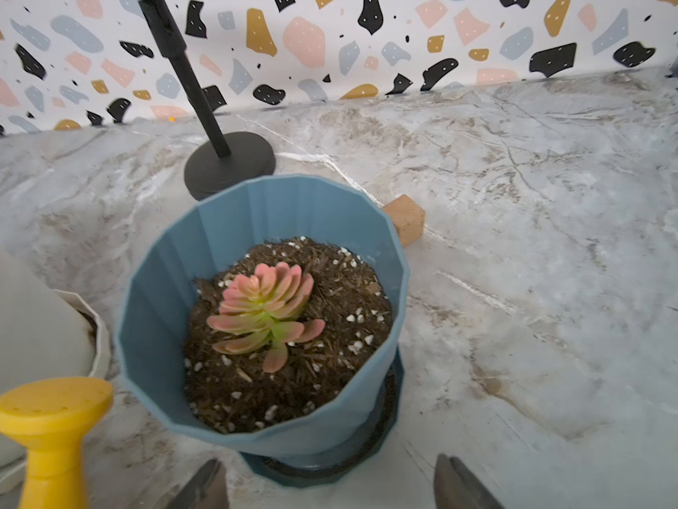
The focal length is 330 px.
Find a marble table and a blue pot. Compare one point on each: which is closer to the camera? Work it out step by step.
Marble table: pixel (586, 299), depth ~ 26.3 cm
Blue pot: pixel (159, 319), depth ~ 17.9 cm
Compare the depths: 17.9 < 26.3
Closer to the camera: blue pot
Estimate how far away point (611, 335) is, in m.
0.246
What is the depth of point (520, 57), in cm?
44.7
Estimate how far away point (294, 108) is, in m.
0.474
